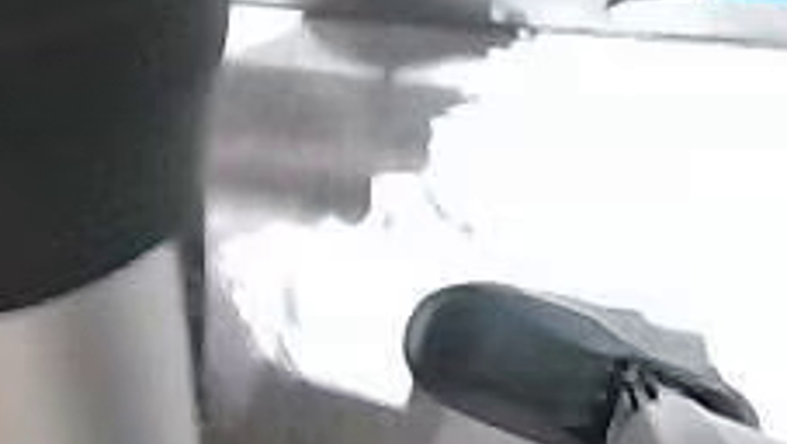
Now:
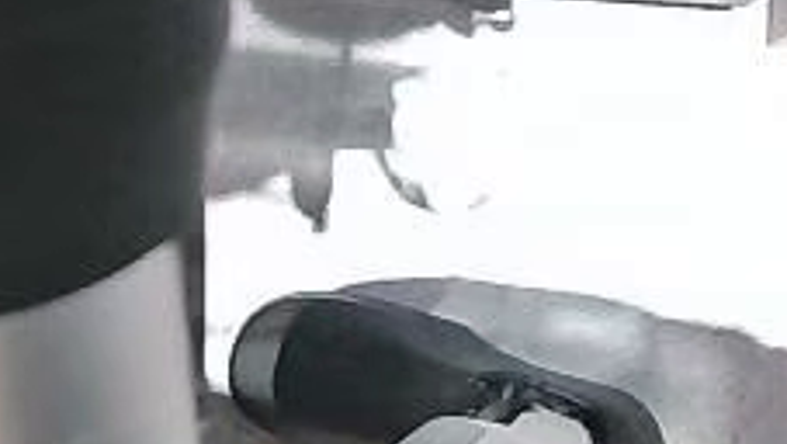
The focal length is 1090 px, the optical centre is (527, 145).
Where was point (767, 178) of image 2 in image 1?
out of view
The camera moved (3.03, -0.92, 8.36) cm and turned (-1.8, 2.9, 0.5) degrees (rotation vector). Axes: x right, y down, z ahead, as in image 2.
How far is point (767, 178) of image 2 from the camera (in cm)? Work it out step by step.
Match in image 1: out of view, so can't triangulate
Depth ≈ 54.0 cm
